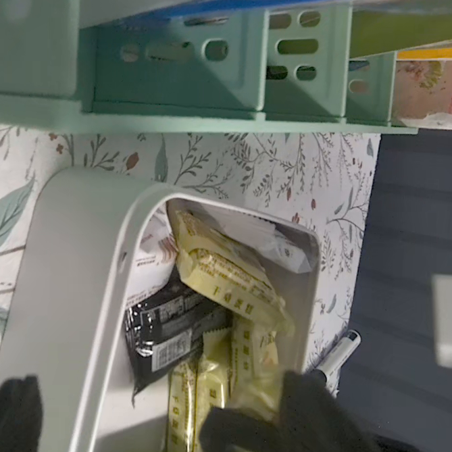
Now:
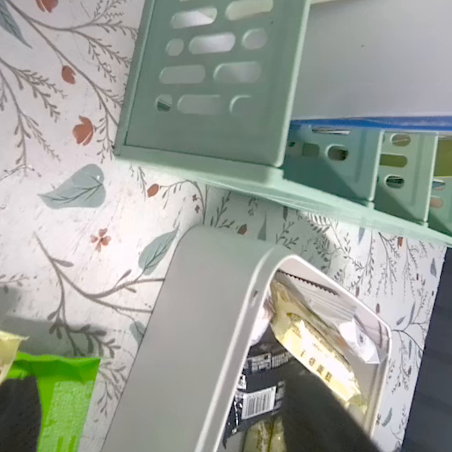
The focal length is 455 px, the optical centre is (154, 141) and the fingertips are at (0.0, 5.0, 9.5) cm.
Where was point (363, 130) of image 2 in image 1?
[243, 12]
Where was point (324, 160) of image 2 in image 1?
[201, 63]
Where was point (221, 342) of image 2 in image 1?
[89, 322]
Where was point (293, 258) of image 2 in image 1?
[177, 196]
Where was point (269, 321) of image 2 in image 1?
[173, 262]
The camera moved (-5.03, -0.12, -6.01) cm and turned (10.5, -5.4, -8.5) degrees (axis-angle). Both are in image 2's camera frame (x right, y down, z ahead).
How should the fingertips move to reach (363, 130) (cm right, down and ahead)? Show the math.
Same point in image 1: (243, 12)
Lens distortion: small
Without the rotation = (243, 12) rotated by (-10.5, 5.4, 8.5) degrees = (297, 114)
Parallax in x = 297 - 363 = -66 px
Pixels from centre = 297 - 154 = 143 px
Depth = (focal length * move right - pixels from centre * move ahead) / parallax = (455 * (-5.03) - 143 * (-6.01)) / (-66) = (-2288.65 - (-859.43)) / (-66) = -1429.22 / (-66) = 21.7 cm
Right of the camera = (x - centre x) * depth / focal length = (363 - 154) * 21.7 / 455 = 10.0 cm
Down from the camera = (y - centre y) * depth / focal length = (130 - 141) * 21.7 / 455 = -0.5 cm
From the fingertips = (right, down, depth) - fingertips = (10.0, -0.5, 21.7) - (0.0, 5.0, 9.5) = (10.0, -5.5, 12.2) cm
Between the fingers? no
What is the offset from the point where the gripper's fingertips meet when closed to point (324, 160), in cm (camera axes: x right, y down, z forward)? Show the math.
Same point in image 1: (201, 63)
Lens distortion: small
Without the rotation = (201, 63) rotated by (-10.5, 5.4, 8.5) degrees = (249, 157)
Parallax in x = 249 - 324 = -75 px
Pixels from centre = 249 - 154 = 95 px
Depth = (focal length * move right - pixels from centre * move ahead) / parallax = (455 * (-5.03) - 95 * (-6.01)) / (-75) = (-2288.65 - (-570.95)) / (-75) = -1717.7 / (-75) = 22.9 cm
Right of the camera = (x - centre x) * depth / focal length = (324 - 154) * 22.9 / 455 = 8.6 cm
Down from the camera = (y - centre y) * depth / focal length = (160 - 141) * 22.9 / 455 = 1.0 cm
From the fingertips = (right, down, depth) - fingertips = (8.6, 1.0, 22.9) - (0.0, 5.0, 9.5) = (8.6, -4.0, 13.4) cm
Between the fingers? no
